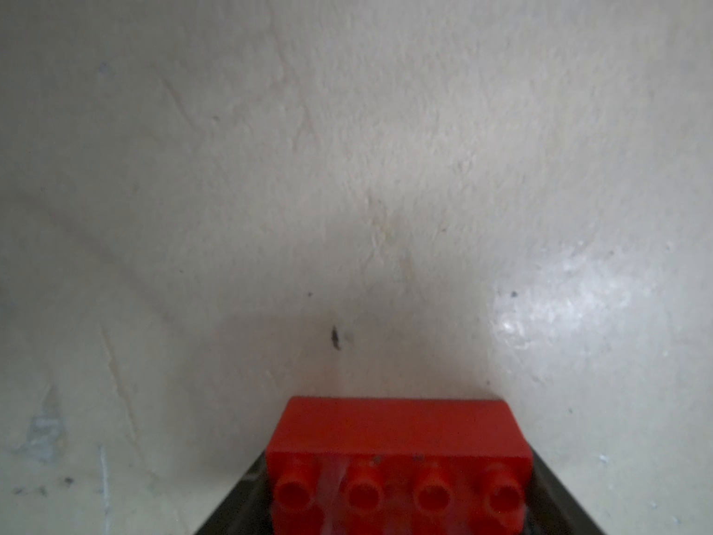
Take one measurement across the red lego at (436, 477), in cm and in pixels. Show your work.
Actual size ≈ 6.2 cm
Edges: (269, 477), (529, 477)
Size in pixels = 529 − 269 = 260 px
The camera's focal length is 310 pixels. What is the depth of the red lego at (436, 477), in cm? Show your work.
Depth = focal length × actual size / size in pixels = 310 × 6.2 / 260 = 7.4 cm
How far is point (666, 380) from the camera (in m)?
0.090
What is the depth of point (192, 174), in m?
0.077
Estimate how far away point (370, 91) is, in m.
0.072
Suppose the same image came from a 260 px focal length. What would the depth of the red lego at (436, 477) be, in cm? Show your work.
Depth = focal length × actual size / size in pixels = 260 × 6.2 / 260 = 6.2 cm
